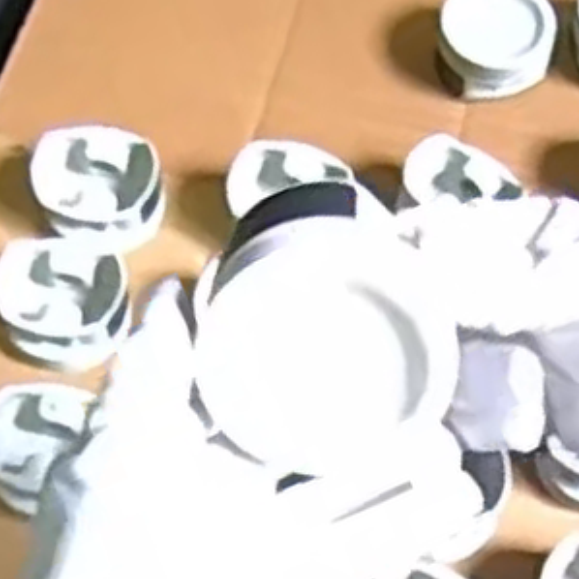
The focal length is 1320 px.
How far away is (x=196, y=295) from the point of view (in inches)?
15.22

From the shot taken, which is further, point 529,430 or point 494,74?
point 494,74

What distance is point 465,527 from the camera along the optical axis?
0.74m

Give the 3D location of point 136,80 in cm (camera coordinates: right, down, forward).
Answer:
(-10.4, -14.3, 90.0)

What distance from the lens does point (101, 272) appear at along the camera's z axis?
79.6 centimetres

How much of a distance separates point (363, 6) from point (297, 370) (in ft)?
1.94

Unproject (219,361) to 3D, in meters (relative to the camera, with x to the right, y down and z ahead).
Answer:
(-0.020, 0.021, 0.388)

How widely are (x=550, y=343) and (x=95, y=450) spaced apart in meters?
0.15

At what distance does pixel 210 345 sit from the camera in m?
0.39

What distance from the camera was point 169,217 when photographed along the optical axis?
841mm

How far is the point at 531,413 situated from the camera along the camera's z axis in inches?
16.06

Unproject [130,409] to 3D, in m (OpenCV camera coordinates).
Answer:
(-0.043, 0.032, 0.359)

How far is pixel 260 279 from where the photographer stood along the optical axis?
0.38 meters

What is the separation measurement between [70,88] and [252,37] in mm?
130

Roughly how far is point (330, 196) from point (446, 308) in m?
0.05

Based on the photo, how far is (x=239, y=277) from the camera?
38.4cm

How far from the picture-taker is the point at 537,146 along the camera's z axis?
0.89m

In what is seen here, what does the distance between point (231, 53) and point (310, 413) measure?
557 millimetres

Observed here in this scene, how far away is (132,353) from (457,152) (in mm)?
494
